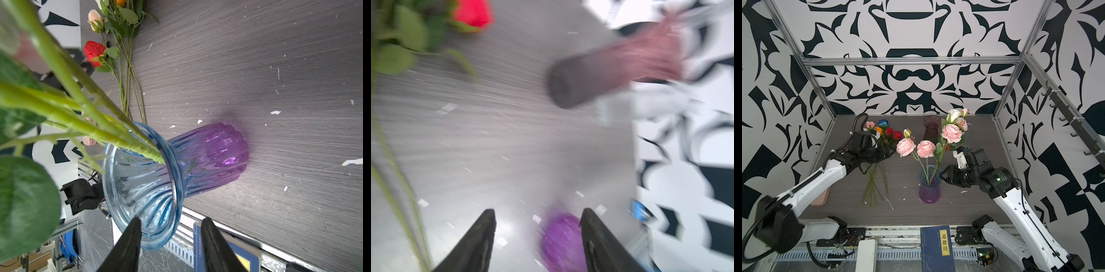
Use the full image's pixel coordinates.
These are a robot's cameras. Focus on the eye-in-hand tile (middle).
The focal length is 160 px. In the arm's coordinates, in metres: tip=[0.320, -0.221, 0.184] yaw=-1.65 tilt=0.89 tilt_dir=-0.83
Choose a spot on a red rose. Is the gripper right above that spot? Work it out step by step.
Red rose: at (473, 11)
Where the gripper would land: (460, 181)
Gap right in the image ≈ -0.009 m (measured parallel to the ground, though from here the point appears right of the landing spot)
Gap up in the image ≈ 0.214 m
Image right, in the arm's axes = (cos(yaw), sin(yaw)) = (cos(-1.65), sin(-1.65)) = (-0.079, -0.997)
Image up, in the arm's axes = (-sin(yaw), cos(yaw)) = (0.997, -0.079)
Move = gap right × image right + gap up × image up = -0.009 × (-0.079, -0.997) + 0.214 × (0.997, -0.079) = (0.214, -0.008) m
New position = tip + move = (0.320, -0.221) + (0.214, -0.008) = (0.534, -0.229) m
Length of the move = √(0.214² + (-0.008)²) = 0.214 m
Lined up (within 0.02 m)? 0.214 ≥ 0.02, so no
